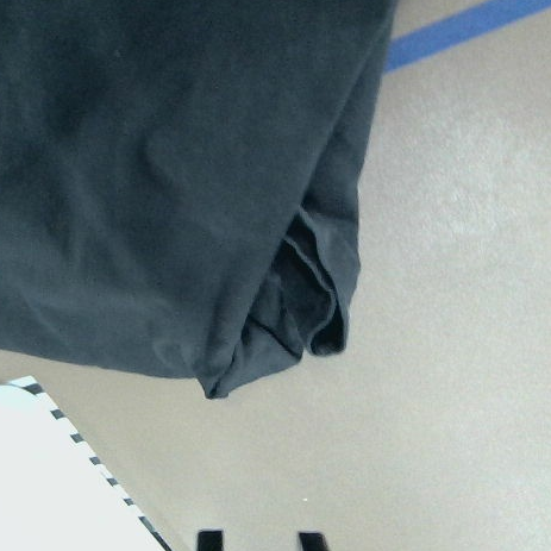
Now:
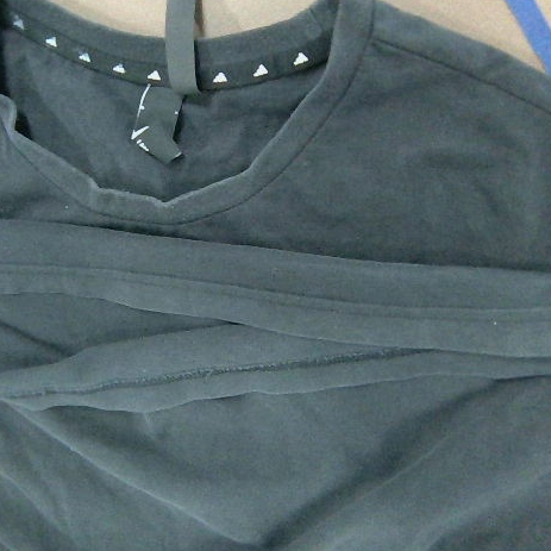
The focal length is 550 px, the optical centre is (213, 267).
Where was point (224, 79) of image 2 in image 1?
out of view
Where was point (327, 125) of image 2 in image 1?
out of view
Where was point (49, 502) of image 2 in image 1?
out of view
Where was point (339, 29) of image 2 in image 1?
out of view
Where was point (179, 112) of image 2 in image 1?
out of view
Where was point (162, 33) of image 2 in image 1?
out of view
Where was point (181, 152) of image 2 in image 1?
out of view
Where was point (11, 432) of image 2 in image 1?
out of view
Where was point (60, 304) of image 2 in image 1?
out of view
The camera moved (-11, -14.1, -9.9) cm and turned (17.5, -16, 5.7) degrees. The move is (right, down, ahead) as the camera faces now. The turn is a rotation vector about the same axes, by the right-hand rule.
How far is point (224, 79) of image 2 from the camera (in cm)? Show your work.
Same point in image 1: out of view, so can't triangulate
Depth by eye ≈ 27.6 cm
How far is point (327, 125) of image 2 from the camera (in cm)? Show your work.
Same point in image 1: out of view, so can't triangulate
Depth by eye ≈ 26.9 cm
